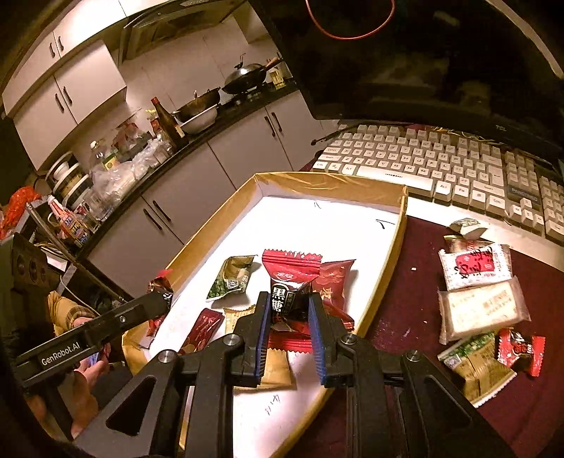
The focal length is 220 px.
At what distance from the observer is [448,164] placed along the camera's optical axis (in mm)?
213

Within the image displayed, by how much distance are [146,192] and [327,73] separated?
0.84 meters

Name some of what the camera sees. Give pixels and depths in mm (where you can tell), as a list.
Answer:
- red candy [522, 349]
- dark red packet [335, 278]: 174 mm
- keyboard [423, 162]: 233 mm
- maroon cloth [405, 317]: 157 mm
- red stick packet [203, 331]: 208 mm
- green packet [231, 278]: 227 mm

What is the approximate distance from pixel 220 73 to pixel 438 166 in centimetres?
161.3

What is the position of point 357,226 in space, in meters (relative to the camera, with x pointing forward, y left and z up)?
(0.237, -0.080, 0.016)

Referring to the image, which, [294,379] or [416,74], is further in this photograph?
[416,74]

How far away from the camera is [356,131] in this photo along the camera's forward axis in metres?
0.33

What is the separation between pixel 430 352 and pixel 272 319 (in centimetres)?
13.2

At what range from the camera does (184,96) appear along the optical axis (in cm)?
109.8

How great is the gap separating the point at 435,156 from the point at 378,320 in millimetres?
228

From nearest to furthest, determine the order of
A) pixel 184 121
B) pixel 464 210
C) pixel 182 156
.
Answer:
pixel 464 210 → pixel 182 156 → pixel 184 121

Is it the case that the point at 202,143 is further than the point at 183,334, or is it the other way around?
the point at 202,143

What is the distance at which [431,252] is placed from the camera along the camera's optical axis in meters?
0.18

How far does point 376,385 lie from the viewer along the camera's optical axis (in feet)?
0.17

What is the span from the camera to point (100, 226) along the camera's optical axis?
2.204 feet

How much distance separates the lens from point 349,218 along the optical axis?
0.816ft

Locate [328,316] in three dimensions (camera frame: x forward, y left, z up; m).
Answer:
(0.096, -0.019, -0.036)

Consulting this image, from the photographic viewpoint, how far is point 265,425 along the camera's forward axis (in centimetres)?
12.9
